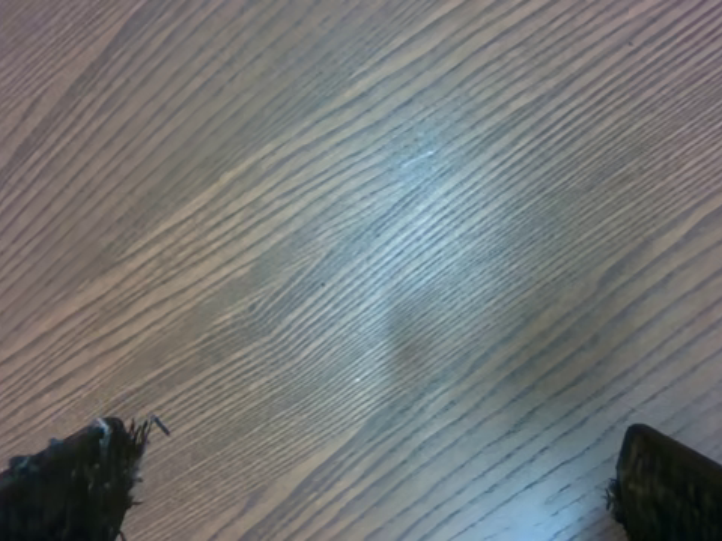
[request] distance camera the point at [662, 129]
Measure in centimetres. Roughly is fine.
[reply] About 24 centimetres.
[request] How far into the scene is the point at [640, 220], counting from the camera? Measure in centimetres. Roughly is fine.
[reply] About 24 centimetres.
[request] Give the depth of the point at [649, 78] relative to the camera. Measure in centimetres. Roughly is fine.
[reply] About 24 centimetres.
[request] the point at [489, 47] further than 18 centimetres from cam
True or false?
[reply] True.
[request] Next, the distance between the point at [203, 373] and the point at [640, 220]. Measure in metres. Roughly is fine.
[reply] About 0.25 metres.
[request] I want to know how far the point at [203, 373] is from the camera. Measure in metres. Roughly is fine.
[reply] About 0.29 metres.
